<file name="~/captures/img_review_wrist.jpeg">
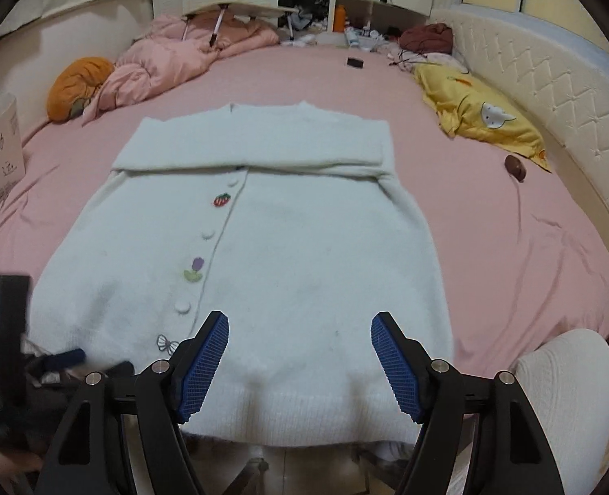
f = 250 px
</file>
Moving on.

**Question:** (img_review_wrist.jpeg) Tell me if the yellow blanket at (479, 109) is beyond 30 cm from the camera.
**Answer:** yep

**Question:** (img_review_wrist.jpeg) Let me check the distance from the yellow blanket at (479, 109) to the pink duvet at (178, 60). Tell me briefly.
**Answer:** Estimated: 90.5 cm.

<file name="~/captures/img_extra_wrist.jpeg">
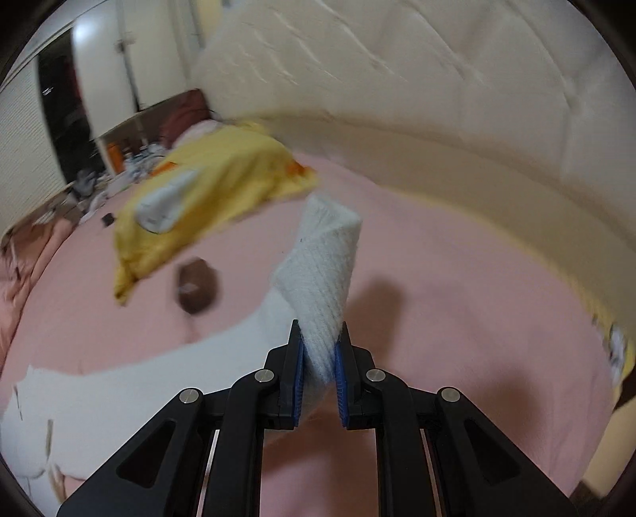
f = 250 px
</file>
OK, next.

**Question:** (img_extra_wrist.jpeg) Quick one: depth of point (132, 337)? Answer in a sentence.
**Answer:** The depth is 25.2 cm.

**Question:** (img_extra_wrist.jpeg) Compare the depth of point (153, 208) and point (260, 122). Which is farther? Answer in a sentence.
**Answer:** Point (260, 122) is further away.

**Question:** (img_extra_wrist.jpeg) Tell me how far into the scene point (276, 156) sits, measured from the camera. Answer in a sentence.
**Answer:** It's roughly 36.1 cm from the lens.

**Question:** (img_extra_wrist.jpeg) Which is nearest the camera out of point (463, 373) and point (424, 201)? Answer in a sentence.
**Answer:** The nearer one is point (463, 373).

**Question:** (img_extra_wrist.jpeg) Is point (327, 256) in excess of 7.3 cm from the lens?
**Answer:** yep

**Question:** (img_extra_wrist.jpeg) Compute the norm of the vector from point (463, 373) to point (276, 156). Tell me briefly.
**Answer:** About 37.6 cm, straight-line.

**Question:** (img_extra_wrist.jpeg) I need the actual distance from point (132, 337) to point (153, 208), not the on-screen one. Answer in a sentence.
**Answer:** That's roughly 20.0 cm.

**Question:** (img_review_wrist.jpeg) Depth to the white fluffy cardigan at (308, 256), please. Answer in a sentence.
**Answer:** The depth is 25.2 cm.

